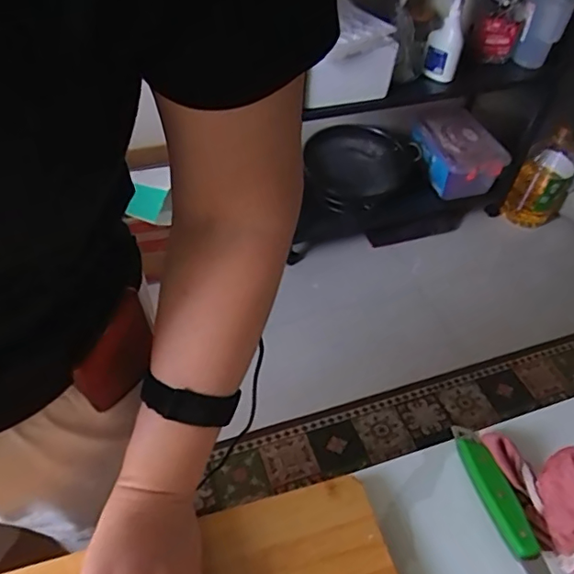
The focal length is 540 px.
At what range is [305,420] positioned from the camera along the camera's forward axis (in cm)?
133.7

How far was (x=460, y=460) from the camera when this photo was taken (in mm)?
475

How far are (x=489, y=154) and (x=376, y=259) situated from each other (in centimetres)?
44.8

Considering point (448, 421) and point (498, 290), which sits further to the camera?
point (498, 290)

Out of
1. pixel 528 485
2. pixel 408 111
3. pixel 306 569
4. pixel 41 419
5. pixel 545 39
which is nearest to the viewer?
pixel 41 419

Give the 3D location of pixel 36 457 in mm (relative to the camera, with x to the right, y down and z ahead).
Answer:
(-171, 116, 364)

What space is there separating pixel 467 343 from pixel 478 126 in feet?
2.118

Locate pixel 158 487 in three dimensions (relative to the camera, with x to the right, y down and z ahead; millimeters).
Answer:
(-90, 139, 374)

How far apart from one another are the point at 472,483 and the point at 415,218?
1.297 metres

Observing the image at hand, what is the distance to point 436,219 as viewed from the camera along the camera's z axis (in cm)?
165.9

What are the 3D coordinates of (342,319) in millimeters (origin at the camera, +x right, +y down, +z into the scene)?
(180, 105, 1761)

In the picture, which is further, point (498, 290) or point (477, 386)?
point (498, 290)

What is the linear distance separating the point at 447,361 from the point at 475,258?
13.46 inches

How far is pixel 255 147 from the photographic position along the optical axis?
0.302 m

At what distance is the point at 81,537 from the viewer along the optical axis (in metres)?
0.510

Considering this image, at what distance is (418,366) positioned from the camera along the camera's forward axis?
5.424ft

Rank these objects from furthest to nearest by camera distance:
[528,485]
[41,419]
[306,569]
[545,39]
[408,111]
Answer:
1. [408,111]
2. [545,39]
3. [528,485]
4. [306,569]
5. [41,419]

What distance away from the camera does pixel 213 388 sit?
36.8 centimetres

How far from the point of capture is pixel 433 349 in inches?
64.87

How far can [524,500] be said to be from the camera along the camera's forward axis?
1.453ft

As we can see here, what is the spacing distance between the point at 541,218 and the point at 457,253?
0.871ft

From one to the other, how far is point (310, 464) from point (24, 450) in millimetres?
993

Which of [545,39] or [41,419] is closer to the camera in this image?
[41,419]
